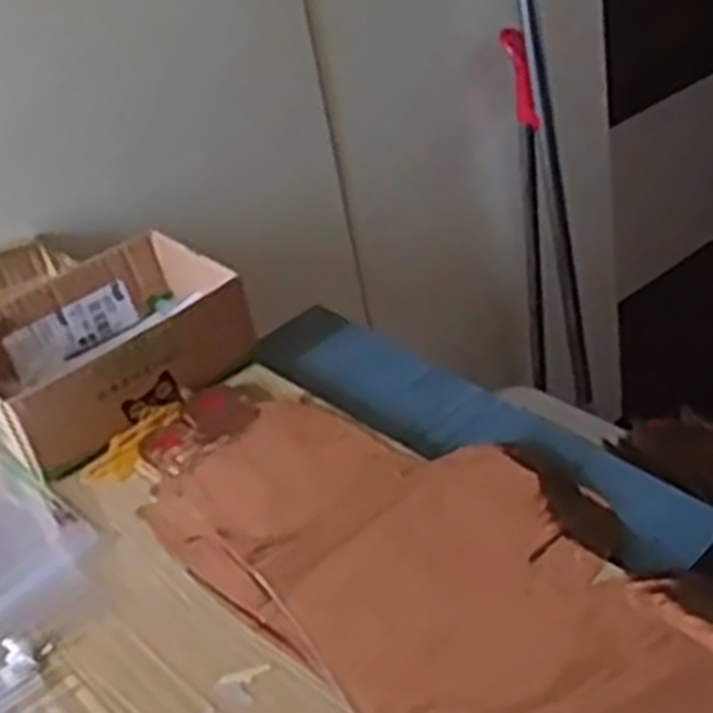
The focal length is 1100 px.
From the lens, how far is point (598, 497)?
2.289 feet

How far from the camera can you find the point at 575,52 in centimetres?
155.4

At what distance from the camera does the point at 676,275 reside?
2.40 m

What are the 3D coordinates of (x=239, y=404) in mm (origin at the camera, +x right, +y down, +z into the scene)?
(-81, 33, 793)

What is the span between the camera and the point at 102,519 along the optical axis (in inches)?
29.04

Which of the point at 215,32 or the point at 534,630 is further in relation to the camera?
the point at 215,32

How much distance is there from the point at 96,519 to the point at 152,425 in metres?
0.08

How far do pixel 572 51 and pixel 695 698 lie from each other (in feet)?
3.88

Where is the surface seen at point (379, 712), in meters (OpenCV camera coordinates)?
(0.013, 0.180, 0.575)

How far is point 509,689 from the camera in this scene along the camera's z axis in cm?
56.9

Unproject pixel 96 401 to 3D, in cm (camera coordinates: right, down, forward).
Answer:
(-17.5, 3.0, 77.6)

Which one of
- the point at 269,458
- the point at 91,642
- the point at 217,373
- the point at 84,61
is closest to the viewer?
the point at 91,642

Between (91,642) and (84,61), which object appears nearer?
(91,642)

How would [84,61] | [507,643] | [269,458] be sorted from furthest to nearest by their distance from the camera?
[84,61], [269,458], [507,643]

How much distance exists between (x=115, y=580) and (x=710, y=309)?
1.97 metres

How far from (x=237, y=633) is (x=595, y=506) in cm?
22.8

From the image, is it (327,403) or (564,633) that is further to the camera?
(327,403)

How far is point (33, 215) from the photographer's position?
38.28 inches

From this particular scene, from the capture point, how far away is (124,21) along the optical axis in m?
0.97

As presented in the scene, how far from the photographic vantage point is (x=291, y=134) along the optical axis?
112.3cm

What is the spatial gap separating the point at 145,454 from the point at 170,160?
36.3 centimetres

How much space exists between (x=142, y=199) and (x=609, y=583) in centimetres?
60.1

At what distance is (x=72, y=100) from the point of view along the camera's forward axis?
961mm
